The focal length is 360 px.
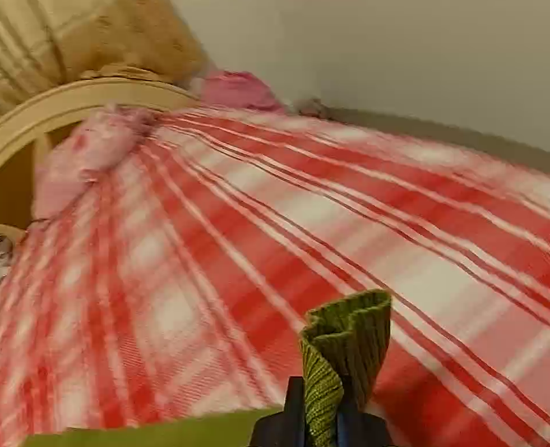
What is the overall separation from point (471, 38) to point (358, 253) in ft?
3.132

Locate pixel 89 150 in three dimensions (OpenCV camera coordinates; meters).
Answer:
(-0.674, -0.293, 1.156)

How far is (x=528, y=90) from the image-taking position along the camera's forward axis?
0.772 meters

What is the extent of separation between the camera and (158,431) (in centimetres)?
23.7

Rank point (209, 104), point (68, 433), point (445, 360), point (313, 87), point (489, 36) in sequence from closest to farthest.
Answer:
point (445, 360) < point (68, 433) < point (489, 36) < point (209, 104) < point (313, 87)

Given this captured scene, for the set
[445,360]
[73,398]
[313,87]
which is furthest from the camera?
[313,87]

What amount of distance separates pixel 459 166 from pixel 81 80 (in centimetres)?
163.5

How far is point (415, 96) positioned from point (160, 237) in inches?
45.59

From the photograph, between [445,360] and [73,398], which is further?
[73,398]

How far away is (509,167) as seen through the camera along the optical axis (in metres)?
0.286

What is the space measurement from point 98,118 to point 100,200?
1.605 ft

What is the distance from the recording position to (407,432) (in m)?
0.159

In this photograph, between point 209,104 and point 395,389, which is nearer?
point 395,389

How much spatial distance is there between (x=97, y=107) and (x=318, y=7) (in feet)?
3.473

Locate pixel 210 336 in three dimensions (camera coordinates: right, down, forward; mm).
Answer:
(-57, 96, 295)

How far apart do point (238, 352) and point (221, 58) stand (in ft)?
5.599

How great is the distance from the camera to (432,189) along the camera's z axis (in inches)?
12.34

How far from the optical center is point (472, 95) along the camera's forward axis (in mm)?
987

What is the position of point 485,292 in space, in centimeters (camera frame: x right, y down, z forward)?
(13.9, 4.1, 20.3)

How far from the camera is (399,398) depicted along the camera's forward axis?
177 mm

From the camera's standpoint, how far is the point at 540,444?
0.114 metres

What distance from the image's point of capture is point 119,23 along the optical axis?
1386 millimetres

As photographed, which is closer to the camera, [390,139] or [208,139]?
[390,139]
